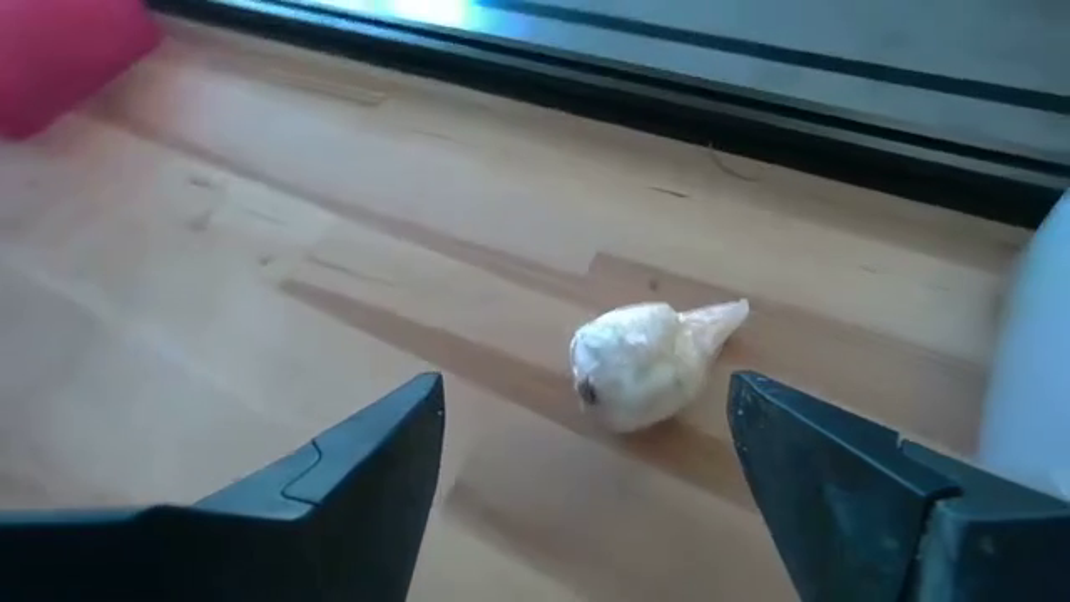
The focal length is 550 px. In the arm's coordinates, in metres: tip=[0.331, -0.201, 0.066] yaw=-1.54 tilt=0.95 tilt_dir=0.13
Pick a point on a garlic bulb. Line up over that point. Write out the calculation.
Garlic bulb: at (644, 363)
Going straight down, the gripper lands at: (613, 488)
Error right in the picture: about 0.012 m
Error up in the picture: about 0.026 m
Picture right, in the arm's axes = (cos(yaw), sin(yaw)) = (cos(-1.54), sin(-1.54)) = (0.031, -1.000)
Picture up, in the arm's axes = (-sin(yaw), cos(yaw)) = (1.000, 0.031)
Move = error right * picture right + error up * picture up = 0.012 * (0.031, -1.000) + 0.026 * (1.000, 0.031) = (0.026, -0.011) m
New position = tip + move = (0.331, -0.201) + (0.026, -0.011) = (0.357, -0.212) m
Distance to move = sqrt(0.026^2 + (-0.011)^2) = 0.028 m
Lined up before the move (within 0.02 m)? 0.028 >= 0.02, so no
